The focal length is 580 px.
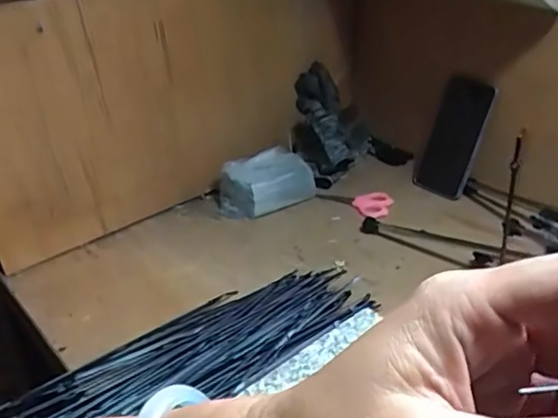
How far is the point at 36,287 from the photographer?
0.675 meters

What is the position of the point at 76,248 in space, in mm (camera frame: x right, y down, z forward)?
(-263, 51, 750)

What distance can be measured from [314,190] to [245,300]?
257 mm

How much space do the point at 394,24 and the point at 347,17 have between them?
108 mm

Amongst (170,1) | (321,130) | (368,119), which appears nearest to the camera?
(170,1)

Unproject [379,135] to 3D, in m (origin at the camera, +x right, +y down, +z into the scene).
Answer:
(0.173, -0.127, 0.993)

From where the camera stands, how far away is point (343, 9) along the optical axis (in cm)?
87.5

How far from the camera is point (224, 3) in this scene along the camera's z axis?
2.224ft

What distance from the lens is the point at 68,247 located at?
2.442ft

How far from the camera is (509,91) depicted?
0.750 m

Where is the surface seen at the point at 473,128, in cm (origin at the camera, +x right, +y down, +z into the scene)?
(26.8, -11.1, 79.6)

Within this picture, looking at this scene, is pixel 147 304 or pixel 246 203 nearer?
pixel 147 304

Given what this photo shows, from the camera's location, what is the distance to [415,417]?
0.149m

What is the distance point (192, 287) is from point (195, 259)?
0.055 metres

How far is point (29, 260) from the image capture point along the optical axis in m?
0.723

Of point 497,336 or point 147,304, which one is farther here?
point 147,304

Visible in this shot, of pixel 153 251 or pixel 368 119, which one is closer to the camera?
pixel 153 251

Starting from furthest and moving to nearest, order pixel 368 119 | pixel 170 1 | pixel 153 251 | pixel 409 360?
pixel 368 119, pixel 153 251, pixel 170 1, pixel 409 360

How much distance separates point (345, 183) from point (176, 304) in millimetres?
338

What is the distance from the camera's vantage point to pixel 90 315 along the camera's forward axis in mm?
635

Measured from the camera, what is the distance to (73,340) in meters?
0.610

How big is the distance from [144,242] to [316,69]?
0.360 m

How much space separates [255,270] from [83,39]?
0.316m
